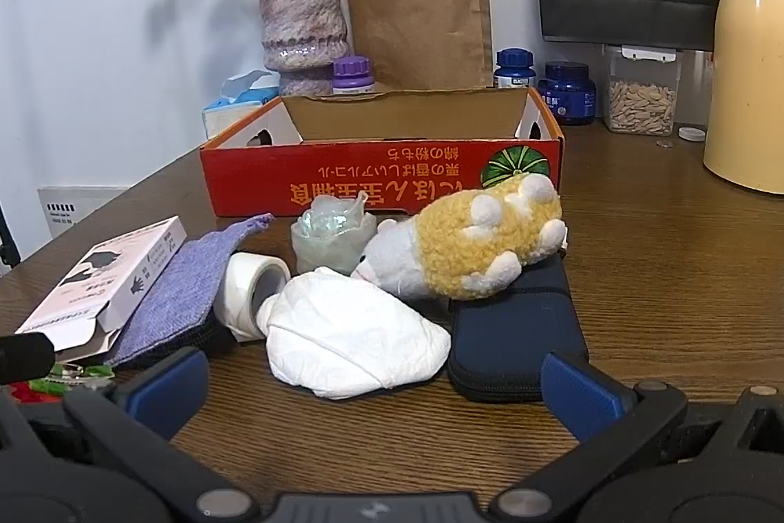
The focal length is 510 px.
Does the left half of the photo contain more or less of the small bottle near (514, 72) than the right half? less
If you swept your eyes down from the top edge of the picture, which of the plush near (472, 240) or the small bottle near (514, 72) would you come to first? the small bottle
